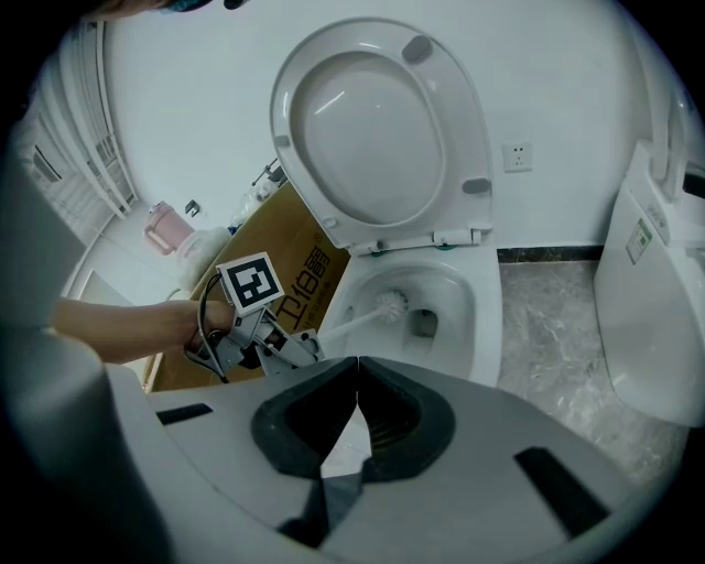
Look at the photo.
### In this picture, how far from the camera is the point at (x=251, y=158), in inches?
22.4 inches

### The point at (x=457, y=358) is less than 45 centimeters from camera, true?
Yes

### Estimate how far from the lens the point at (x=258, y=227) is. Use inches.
14.2 inches

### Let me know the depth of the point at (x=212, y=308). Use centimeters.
17.1 centimeters

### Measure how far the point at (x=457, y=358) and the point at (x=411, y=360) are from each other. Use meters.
0.136 meters

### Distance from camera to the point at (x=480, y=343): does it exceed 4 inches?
Yes

